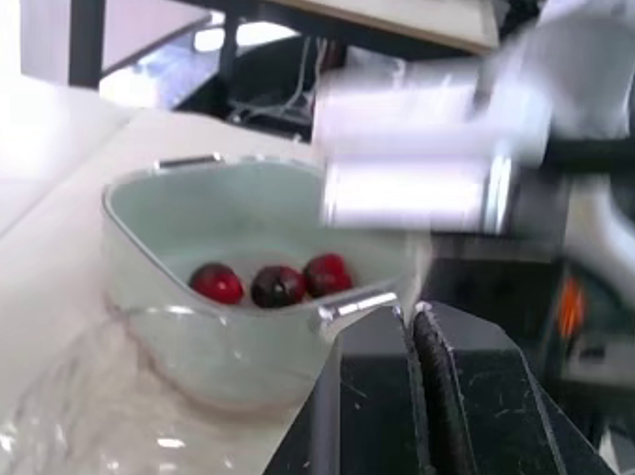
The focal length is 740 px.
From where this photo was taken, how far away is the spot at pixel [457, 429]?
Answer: 6.4 centimetres
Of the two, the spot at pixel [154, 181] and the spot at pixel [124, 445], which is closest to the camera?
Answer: the spot at pixel [124, 445]
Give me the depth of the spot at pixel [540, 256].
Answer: 16.6 centimetres
